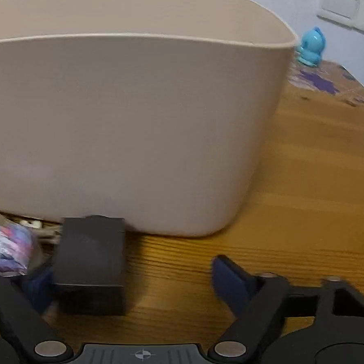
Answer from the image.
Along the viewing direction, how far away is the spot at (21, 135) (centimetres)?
12.0

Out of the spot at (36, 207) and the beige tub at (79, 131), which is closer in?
beige tub at (79, 131)

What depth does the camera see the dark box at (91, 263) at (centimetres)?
12.3

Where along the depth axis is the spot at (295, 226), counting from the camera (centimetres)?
19.4

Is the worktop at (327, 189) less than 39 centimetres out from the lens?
Yep.

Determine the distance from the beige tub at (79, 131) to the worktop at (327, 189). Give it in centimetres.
19.7

